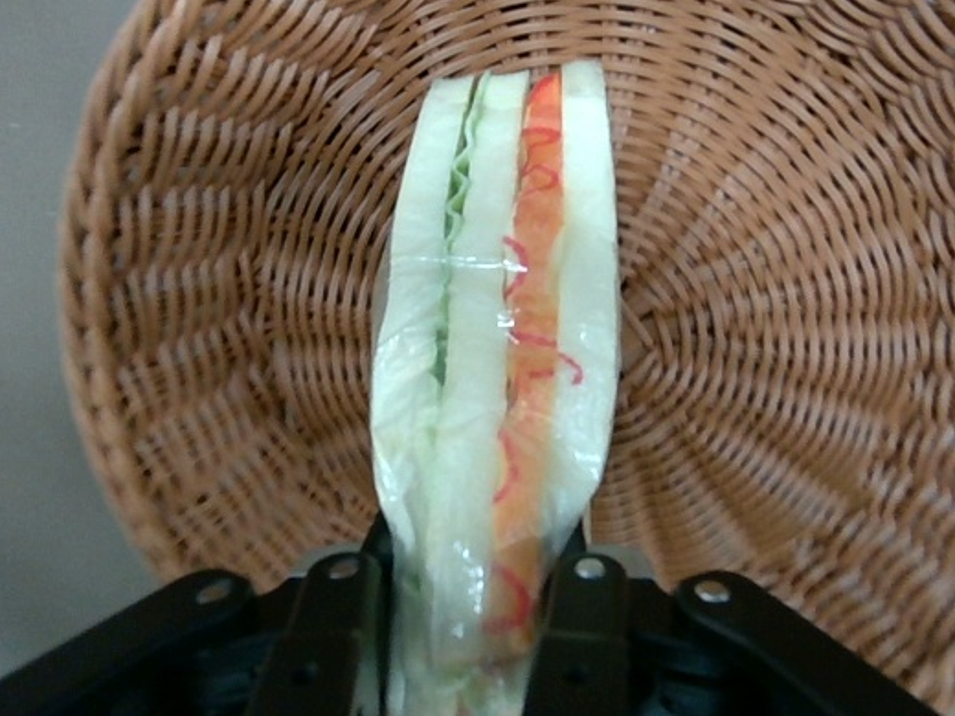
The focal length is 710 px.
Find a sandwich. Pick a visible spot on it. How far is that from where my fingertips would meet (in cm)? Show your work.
Where the fingertips would meet: pixel (488, 513), depth ≈ 16.3 cm
Sandwich: pixel (498, 368), depth ≈ 13.6 cm
Ahead = object depth − fingertip depth = 13.6 − 16.3 = -2.7 cm
Right of the fingertips ≈ 0.4 cm
Down from the fingertips ≈ -3.7 cm
Straight-line distance = √(ahead² + right² + down²) = √((-2.7)² + 0.4² + (-3.7)²) = 4.6 cm
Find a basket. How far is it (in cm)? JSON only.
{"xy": [831, 294], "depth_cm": 21.6}
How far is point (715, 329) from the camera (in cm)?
22.5
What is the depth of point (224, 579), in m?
0.113
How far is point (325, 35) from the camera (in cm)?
20.1
